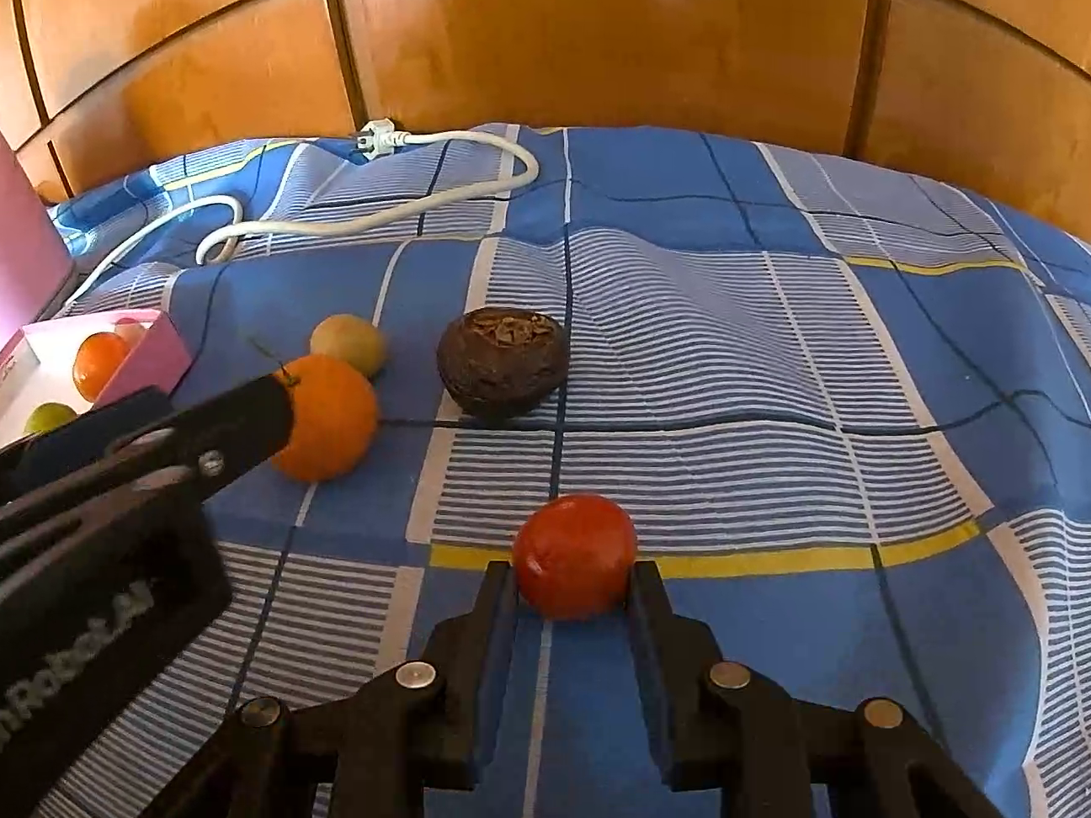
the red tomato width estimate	2.8 cm.
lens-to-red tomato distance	11.2 cm.
